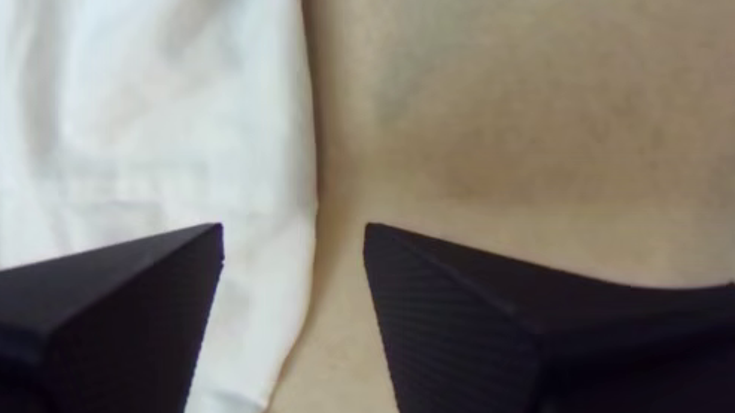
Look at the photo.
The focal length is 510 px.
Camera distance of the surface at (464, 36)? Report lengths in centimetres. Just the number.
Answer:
12.0
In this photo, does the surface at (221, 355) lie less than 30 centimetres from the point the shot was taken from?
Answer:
yes
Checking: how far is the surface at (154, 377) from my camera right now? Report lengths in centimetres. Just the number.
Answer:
7.2
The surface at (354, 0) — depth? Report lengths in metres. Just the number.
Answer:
0.122
